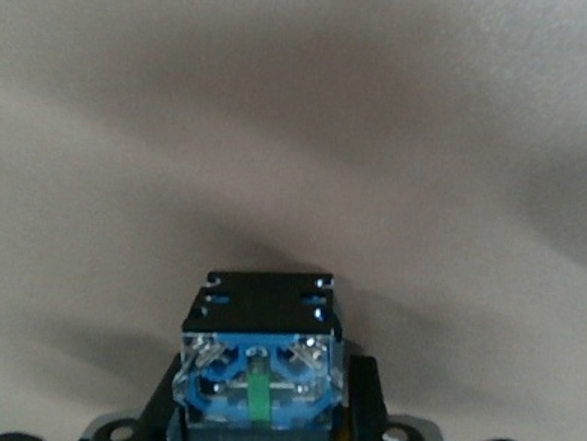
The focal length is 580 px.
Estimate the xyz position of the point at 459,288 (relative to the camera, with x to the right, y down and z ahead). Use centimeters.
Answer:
(4.2, 1.7, 14.8)

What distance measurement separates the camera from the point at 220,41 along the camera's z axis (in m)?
0.13

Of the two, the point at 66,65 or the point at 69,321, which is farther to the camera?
the point at 69,321

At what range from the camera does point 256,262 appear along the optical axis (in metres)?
0.15

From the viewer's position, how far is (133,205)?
0.15m

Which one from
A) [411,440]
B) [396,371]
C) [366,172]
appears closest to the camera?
[411,440]

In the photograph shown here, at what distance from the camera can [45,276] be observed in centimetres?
15.8

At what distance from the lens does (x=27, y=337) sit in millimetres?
165

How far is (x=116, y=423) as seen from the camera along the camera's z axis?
0.413ft

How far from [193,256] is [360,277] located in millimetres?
43

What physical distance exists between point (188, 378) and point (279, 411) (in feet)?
0.07

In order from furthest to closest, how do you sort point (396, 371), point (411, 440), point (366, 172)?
point (396, 371), point (366, 172), point (411, 440)

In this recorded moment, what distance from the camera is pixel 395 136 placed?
5.30 inches

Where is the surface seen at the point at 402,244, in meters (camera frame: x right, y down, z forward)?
(0.027, 0.006, 0.145)

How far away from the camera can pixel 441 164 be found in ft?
0.45

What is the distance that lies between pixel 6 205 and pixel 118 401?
0.207ft

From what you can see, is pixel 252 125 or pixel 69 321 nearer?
pixel 252 125

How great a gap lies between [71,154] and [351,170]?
0.225 ft

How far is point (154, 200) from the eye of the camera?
0.481 ft

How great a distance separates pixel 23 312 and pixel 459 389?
12.0cm

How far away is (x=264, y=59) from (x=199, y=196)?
3.8cm

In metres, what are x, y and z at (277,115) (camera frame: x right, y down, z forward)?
(-0.004, -0.025, 0.135)

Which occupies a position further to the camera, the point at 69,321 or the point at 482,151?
the point at 69,321
